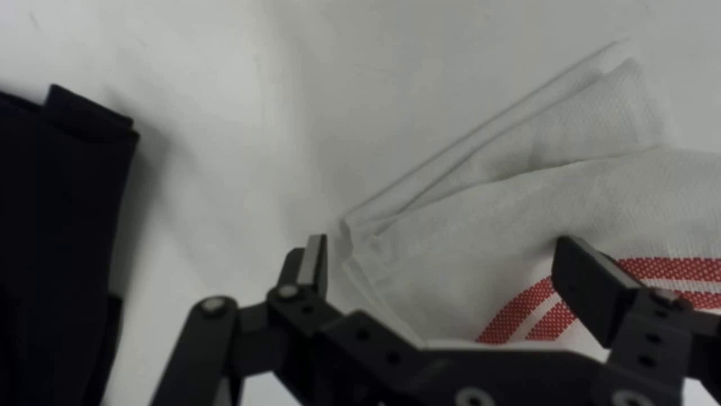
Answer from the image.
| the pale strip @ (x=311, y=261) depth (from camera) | 13.6 cm |
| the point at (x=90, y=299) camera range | 19.9 cm |
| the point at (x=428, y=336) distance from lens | 19.0 cm |
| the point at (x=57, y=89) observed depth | 15.9 cm |
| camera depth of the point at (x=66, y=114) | 16.0 cm |
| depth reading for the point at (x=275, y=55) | 18.2 cm |
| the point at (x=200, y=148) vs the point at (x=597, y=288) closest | the point at (x=597, y=288) |
